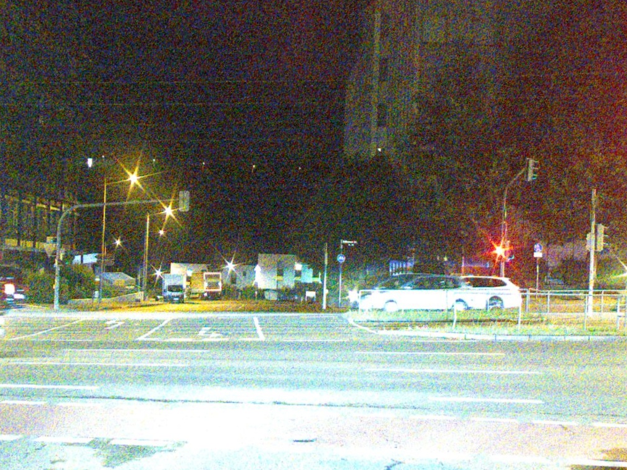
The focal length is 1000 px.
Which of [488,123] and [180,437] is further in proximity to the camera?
[488,123]

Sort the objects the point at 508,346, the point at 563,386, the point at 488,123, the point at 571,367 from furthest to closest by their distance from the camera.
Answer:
the point at 488,123
the point at 508,346
the point at 571,367
the point at 563,386

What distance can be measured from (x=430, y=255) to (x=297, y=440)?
178 feet

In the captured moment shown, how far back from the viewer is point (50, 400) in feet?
39.9

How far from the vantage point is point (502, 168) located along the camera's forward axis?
2053 inches

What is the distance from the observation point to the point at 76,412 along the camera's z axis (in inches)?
434

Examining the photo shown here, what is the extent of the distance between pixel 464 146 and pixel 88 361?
3771 cm

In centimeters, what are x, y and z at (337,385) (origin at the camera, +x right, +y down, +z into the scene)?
(35, 209, 1449)

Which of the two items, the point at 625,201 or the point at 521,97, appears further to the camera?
the point at 625,201

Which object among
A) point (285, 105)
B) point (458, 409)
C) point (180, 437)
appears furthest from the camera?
point (285, 105)

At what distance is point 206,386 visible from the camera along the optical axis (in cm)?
1399

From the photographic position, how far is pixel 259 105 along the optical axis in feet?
103

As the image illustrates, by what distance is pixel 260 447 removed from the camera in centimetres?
929

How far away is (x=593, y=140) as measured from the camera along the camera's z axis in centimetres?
5358

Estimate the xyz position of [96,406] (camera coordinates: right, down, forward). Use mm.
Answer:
(-2552, 1924, 11669)

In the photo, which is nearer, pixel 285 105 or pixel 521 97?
pixel 285 105

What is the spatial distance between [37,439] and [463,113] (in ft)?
147

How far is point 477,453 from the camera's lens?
9.12 m

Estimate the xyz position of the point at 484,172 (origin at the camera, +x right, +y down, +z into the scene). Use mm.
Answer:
(8734, -3033, 51047)

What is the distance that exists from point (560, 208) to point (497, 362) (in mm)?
37507

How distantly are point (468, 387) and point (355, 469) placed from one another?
264 inches

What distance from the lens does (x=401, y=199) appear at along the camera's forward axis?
52976mm

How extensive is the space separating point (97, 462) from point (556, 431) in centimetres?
500
